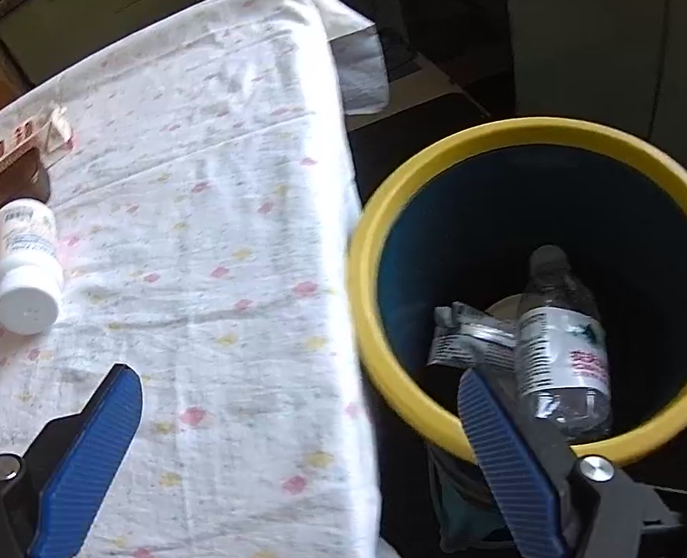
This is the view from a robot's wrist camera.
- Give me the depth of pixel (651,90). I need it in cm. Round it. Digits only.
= 55
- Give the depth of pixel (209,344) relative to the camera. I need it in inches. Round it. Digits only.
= 8
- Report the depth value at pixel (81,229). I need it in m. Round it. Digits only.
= 0.29
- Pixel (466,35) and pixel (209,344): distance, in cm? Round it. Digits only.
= 111
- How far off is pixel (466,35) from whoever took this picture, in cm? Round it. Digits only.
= 104
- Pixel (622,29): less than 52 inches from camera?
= yes
